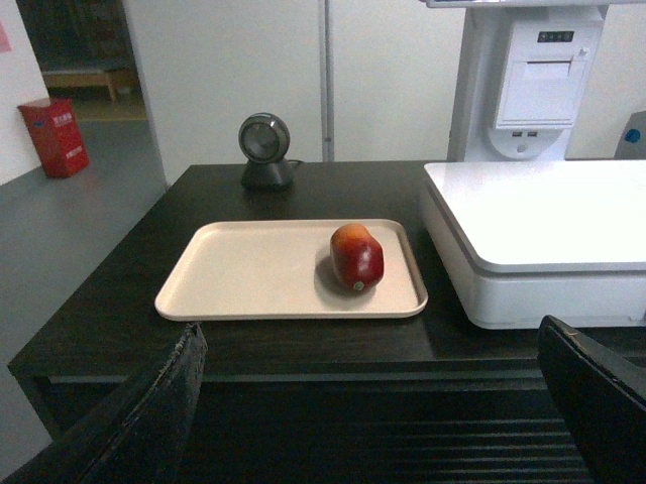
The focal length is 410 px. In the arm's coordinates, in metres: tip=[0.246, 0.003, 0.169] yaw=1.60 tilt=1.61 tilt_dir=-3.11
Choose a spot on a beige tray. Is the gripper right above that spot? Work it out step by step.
Beige tray: pixel (238, 269)
Going straight down, the gripper lands: below the picture
Offset right in the picture ≈ -0.128 m
Offset up in the picture ≈ 0.363 m
Picture right, in the arm's axes = (cos(yaw), sin(yaw)) = (cos(1.60), sin(1.60)) = (-0.029, 1.000)
Picture up, in the arm's axes = (-sin(yaw), cos(yaw)) = (-1.000, -0.029)
Move = offset right × picture right + offset up × picture up = -0.128 × (-0.029, 1.000) + 0.363 × (-1.000, -0.029) = (-0.359, -0.139) m
New position = tip + move = (0.246, 0.003) + (-0.359, -0.139) = (-0.113, -0.136) m
Distance to move = √((-0.359)² + (-0.139)²) = 0.385 m
Lined up (within 0.02 m)? 0.385 ≥ 0.02, so no
